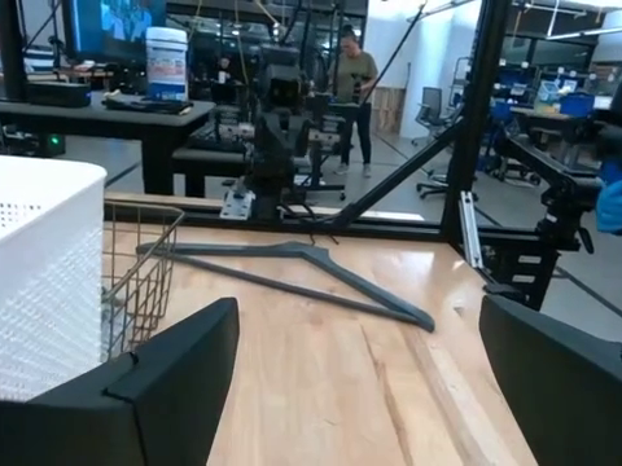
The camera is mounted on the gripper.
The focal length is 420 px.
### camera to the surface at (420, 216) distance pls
approx. 95.9 cm

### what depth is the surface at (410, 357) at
approx. 46.5 cm

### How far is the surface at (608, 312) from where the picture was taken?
approx. 258.4 cm

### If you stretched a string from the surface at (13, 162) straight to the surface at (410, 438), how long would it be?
approx. 35.6 cm

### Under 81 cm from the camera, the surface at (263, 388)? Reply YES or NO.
YES

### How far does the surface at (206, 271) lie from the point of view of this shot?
approx. 61.8 cm

